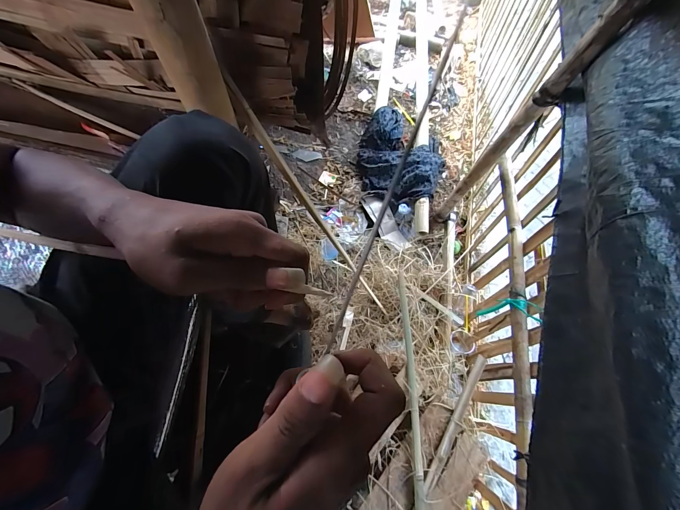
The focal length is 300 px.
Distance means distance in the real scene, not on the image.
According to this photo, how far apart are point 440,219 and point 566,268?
0.756 meters

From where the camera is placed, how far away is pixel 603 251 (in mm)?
394

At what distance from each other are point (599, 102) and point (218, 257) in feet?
2.330

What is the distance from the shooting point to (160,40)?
42.5cm

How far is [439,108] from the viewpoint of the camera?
1.633m

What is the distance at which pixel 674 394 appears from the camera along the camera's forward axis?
25.2 centimetres

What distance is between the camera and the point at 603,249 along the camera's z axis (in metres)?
0.394

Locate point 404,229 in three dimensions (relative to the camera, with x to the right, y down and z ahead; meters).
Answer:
(0.295, -0.118, 1.359)

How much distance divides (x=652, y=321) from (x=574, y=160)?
0.500 meters

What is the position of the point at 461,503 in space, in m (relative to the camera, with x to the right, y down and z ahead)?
(0.284, 0.582, 0.698)

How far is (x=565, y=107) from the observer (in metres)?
0.724

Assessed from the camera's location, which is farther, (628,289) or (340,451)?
(628,289)

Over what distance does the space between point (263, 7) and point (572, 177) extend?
2.239 ft

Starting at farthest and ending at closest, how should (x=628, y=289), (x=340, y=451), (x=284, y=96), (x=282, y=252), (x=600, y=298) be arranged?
1. (x=284, y=96)
2. (x=600, y=298)
3. (x=628, y=289)
4. (x=282, y=252)
5. (x=340, y=451)

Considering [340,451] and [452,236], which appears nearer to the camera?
[340,451]

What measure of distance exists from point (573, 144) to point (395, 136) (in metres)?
0.789

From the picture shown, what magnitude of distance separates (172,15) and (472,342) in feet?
3.894

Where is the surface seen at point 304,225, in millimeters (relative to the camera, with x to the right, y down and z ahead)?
(-148, -125, 1250)

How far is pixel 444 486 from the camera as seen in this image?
27.18 inches

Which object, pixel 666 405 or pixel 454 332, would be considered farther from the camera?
pixel 454 332

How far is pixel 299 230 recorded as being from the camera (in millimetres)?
1232

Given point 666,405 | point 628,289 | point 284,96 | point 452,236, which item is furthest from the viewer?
point 452,236

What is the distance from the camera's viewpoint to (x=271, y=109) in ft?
2.091
